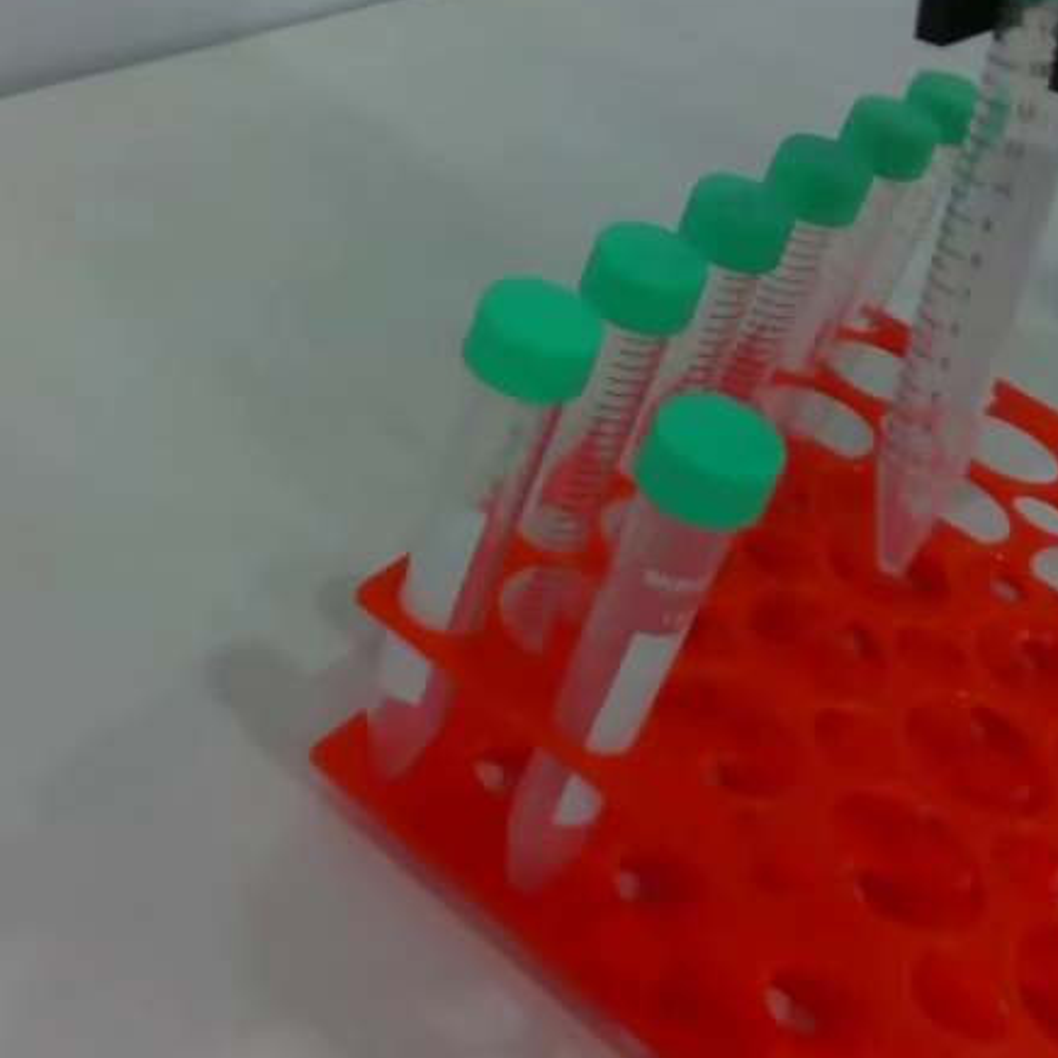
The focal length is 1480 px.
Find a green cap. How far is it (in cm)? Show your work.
Location: (711, 463)
Edge pixels: (647, 435), (773, 488)
Size in the image = sqrt((773 - 647)**2 + (488 - 435)**2) = 137 px
Physical size ~ 2.0 cm
Depth = focal length * physical size / size in the image = 1480 * 2.0 / 137 = 21.6 cm
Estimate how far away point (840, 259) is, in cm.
33.5
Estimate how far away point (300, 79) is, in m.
0.534
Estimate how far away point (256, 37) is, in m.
0.552
